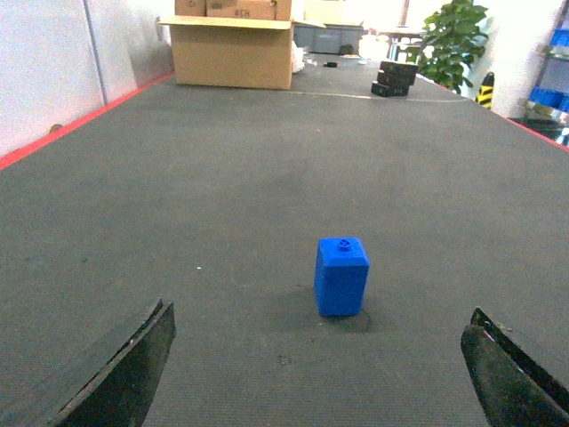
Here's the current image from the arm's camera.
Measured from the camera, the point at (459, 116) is 1183 millimeters away.
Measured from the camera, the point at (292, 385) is 306 millimeters away.
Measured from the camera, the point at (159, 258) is 448 millimeters away.
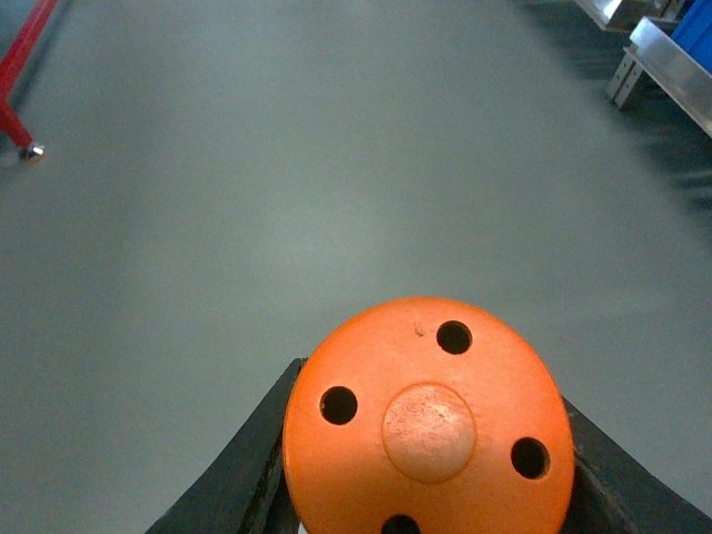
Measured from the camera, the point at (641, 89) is 1658 millimeters away.
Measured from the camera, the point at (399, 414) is 69 millimeters away.
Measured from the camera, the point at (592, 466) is 77 millimeters away.
